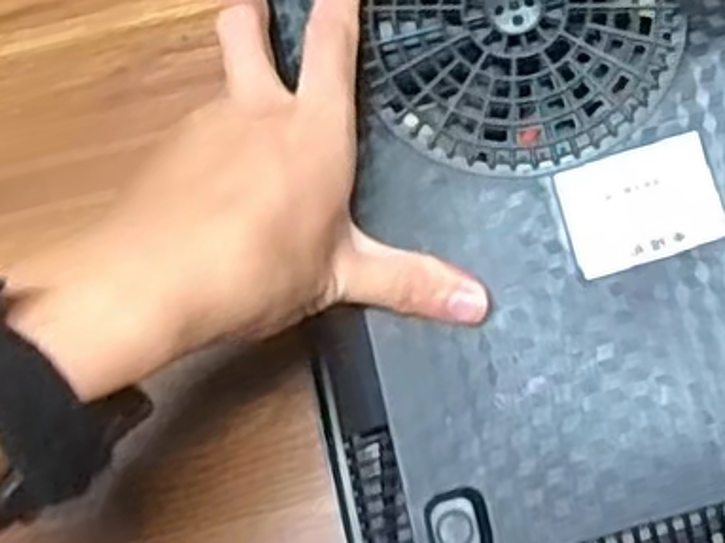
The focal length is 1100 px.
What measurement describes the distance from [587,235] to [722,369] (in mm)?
67

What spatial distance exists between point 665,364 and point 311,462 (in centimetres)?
14.9

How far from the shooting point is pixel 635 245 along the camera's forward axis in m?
0.39

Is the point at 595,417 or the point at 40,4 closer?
the point at 595,417

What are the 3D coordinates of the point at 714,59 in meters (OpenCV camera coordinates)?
(0.130, -0.078, 0.389)

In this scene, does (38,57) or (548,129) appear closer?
(548,129)

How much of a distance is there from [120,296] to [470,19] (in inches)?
6.95

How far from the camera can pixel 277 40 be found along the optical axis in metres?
0.44

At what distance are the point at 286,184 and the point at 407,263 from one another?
2.16 inches

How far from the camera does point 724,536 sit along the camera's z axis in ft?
1.36

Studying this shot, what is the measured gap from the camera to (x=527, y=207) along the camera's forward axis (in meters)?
0.40

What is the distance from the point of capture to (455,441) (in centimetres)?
39.1

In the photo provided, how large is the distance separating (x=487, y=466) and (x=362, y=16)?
17.5cm

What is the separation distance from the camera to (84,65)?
0.50m

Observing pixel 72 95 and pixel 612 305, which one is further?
pixel 72 95

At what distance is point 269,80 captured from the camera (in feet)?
1.30

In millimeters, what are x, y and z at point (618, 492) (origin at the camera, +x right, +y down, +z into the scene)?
(88, 77, 377)

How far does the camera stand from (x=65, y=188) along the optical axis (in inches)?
19.71

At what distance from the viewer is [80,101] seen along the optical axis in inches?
19.62

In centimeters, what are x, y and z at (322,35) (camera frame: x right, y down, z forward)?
(-1.3, -8.5, 40.2)

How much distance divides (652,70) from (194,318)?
0.19 metres
